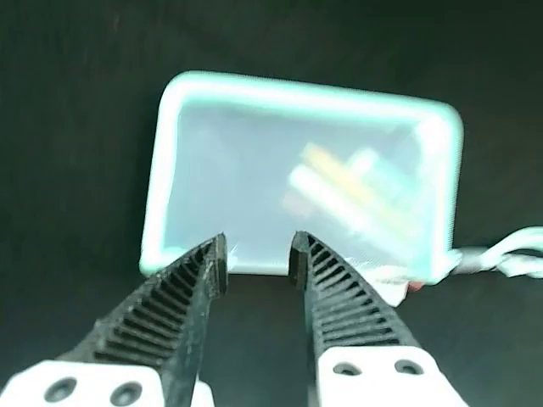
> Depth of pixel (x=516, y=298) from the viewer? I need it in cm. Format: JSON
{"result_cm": 24.7}
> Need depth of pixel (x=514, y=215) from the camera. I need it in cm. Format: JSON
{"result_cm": 26.3}
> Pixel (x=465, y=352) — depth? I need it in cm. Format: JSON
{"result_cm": 24.6}
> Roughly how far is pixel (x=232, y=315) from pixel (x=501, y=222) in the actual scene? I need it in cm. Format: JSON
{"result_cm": 20.1}
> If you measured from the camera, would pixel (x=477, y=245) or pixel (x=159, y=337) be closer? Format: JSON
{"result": "pixel (x=159, y=337)"}
